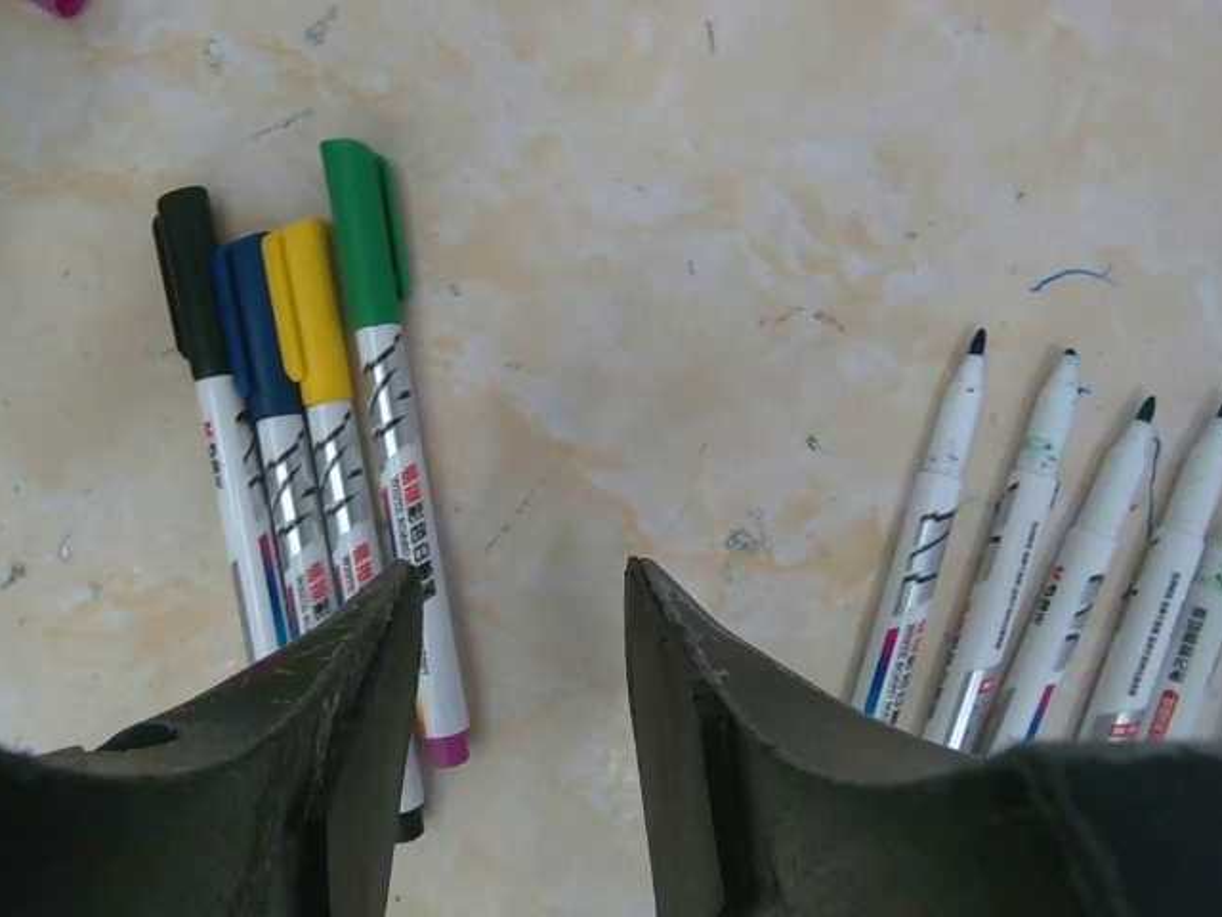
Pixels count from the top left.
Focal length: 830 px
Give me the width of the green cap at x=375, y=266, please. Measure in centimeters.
1.5 cm
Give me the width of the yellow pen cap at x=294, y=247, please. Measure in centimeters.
1.3 cm
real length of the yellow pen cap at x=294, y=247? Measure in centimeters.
3.8 cm
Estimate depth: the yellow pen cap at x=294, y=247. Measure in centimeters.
17.9 cm
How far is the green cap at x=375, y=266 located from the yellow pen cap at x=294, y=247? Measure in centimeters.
1.8 cm
